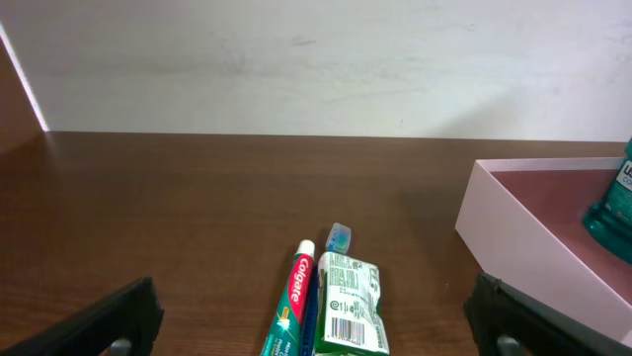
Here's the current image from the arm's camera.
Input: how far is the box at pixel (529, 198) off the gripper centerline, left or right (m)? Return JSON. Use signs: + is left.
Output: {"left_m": -0.246}
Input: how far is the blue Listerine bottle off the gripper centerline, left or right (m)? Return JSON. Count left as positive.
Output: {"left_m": -0.321}
